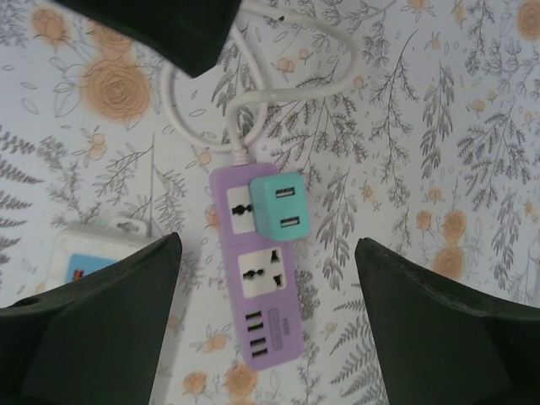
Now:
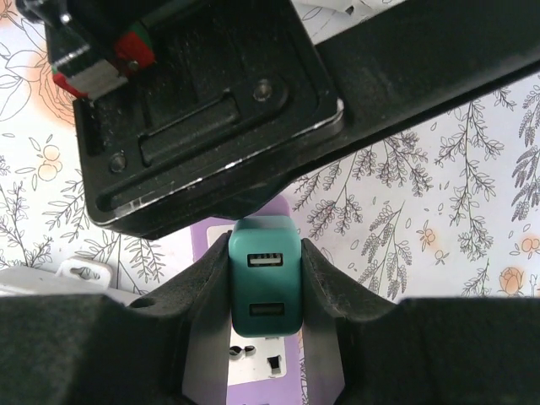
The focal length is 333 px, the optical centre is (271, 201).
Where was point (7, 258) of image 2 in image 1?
[67, 219]
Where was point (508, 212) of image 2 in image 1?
[419, 172]
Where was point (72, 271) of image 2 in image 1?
[118, 226]
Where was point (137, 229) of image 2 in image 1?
moved
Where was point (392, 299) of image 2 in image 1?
[345, 237]
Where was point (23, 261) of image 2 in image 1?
[79, 220]
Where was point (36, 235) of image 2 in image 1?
[88, 201]
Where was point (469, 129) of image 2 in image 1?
[390, 116]
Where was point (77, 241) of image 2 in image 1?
[119, 204]
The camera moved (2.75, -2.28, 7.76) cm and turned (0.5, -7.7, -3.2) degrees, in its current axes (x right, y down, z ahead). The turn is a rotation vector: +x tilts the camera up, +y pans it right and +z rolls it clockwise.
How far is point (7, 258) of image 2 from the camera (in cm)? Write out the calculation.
In image 1: (67, 219)
Lens distortion: small
Without the rotation = (67, 219) rotated by (-0.5, 7.7, 3.2) degrees = (123, 211)
Shift in x = 123 − 7 = 116 px
Pixels from centre = 123 − 271 = -148 px
Depth = (focal length × move right − pixels from centre × move ahead) ÷ shift = (333 × 2.75 − (-148) × 7.76) ÷ 116 = (915.75 − (-1148.48)) ÷ 116 = 2064.23 ÷ 116 = 17.8 cm
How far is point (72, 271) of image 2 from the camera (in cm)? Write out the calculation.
In image 1: (118, 226)
Lens distortion: small
Without the rotation = (118, 226) rotated by (-0.5, 7.7, 3.2) degrees = (168, 221)
Shift in x = 168 − 72 = 96 px
Pixels from centre = 168 − 271 = -103 px
Depth = (focal length × move right − pixels from centre × move ahead) ÷ shift = (333 × 2.75 − (-103) × 7.76) ÷ 96 = (915.75 − (-799.28)) ÷ 96 = 1715.03 ÷ 96 = 17.9 cm
